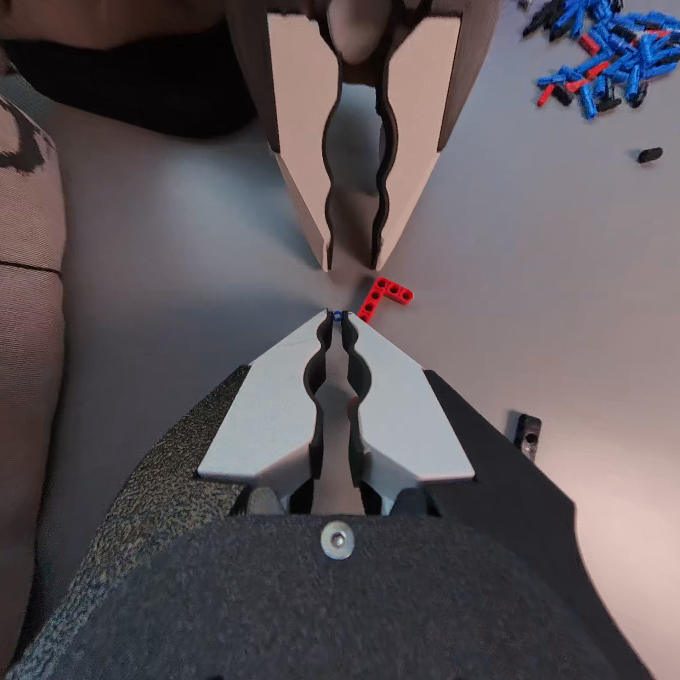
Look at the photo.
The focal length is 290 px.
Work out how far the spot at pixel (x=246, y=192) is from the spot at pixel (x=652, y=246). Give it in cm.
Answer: 25.3
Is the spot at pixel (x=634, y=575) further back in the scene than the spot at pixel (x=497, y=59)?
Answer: Nope.
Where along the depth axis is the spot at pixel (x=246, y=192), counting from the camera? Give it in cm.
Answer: 18.7
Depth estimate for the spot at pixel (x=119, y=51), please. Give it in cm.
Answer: 18.3
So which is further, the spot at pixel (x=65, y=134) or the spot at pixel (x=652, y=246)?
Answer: spot at pixel (x=65, y=134)
